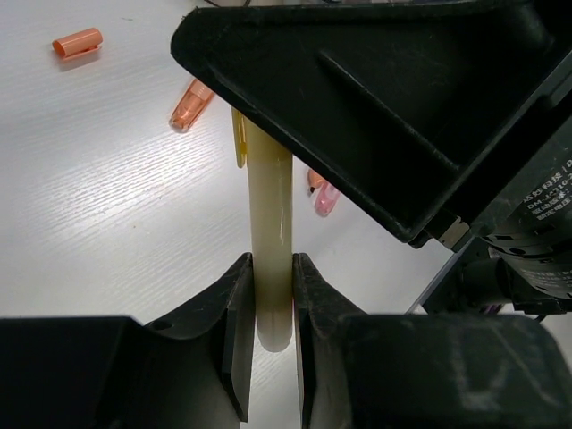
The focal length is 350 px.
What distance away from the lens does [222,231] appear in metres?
0.349

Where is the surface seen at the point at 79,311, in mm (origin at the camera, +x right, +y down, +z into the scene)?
(-165, 73, 273)

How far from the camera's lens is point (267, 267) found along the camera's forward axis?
122 millimetres

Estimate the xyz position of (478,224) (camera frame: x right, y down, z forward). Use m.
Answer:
(0.056, 0.002, 0.103)

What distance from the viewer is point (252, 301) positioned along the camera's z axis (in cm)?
9.0

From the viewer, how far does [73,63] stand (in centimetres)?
32.0

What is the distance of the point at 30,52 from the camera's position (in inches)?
12.00

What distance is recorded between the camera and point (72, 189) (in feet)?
0.962

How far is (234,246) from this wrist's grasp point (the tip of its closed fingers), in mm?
207

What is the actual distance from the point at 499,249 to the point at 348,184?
111mm

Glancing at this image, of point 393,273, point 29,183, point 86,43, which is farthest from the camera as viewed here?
point 393,273

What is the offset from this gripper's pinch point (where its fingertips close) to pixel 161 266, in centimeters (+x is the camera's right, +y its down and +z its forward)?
(-10.8, 2.6, 16.3)

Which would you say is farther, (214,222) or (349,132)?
(214,222)

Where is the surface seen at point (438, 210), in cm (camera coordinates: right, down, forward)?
(4.2, -0.3, 9.7)

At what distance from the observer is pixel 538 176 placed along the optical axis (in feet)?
0.330

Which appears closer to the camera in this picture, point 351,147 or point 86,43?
point 351,147

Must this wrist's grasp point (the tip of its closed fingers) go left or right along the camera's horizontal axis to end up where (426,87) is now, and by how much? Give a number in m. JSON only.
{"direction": "right", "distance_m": 0.043}

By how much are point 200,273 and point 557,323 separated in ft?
1.969

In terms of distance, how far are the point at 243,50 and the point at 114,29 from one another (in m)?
0.345

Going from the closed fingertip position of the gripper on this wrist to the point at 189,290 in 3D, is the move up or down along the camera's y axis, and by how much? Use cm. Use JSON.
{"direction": "down", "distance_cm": 4.9}

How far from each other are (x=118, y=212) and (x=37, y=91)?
0.124 metres

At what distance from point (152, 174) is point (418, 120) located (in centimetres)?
28.6

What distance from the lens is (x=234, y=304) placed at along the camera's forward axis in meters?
0.090

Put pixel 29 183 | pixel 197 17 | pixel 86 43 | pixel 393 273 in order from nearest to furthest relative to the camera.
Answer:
pixel 197 17 → pixel 29 183 → pixel 86 43 → pixel 393 273

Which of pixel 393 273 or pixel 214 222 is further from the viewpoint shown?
pixel 393 273

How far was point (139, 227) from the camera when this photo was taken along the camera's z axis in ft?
1.023
